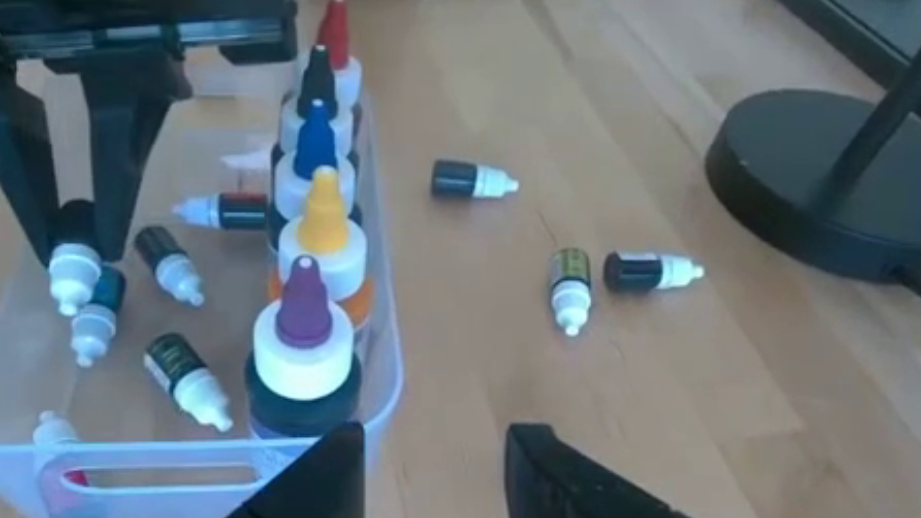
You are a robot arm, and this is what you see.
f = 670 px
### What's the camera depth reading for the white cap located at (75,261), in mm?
The depth of the white cap located at (75,261) is 245 millimeters.

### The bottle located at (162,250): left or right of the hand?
From the hand's current position, the bottle located at (162,250) is to the left.

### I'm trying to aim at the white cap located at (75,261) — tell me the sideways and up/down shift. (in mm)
Lining the jaws up with the white cap located at (75,261) requires a translation of 121 millimeters to the left and 1 millimeter up.

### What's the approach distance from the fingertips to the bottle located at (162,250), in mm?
The fingertips would draw even with the bottle located at (162,250) after a forward move of 209 millimeters.

